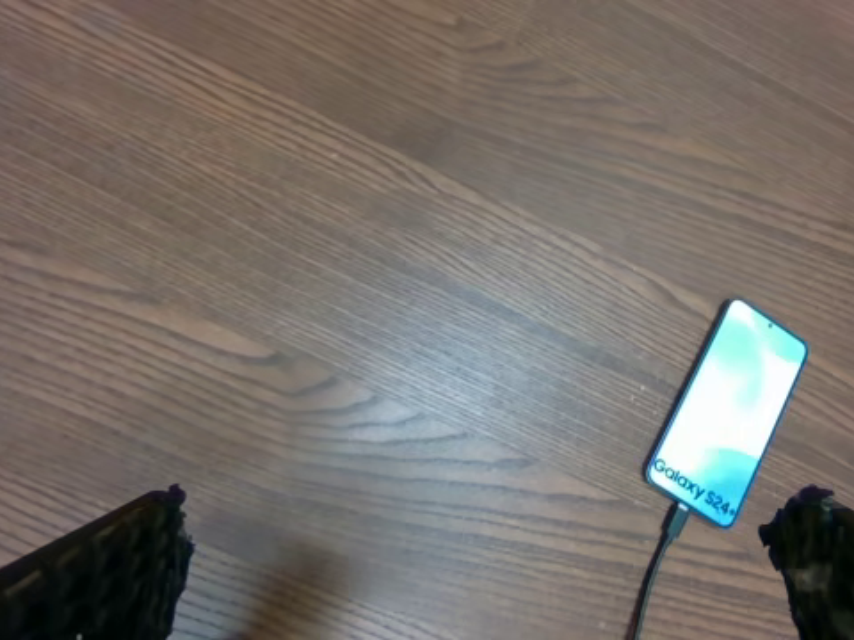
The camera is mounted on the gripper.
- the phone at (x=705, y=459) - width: 78 mm
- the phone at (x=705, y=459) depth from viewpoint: 411 mm
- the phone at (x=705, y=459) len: 154 mm
